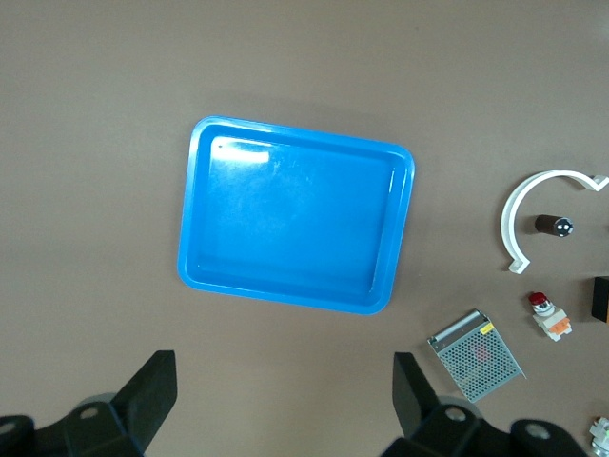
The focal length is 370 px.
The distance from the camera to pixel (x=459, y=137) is 22.5 in.
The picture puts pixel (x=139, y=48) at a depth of 21.5 in.
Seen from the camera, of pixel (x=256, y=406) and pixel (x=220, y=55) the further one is pixel (x=256, y=406).
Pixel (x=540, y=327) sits 24.4 in from the camera.
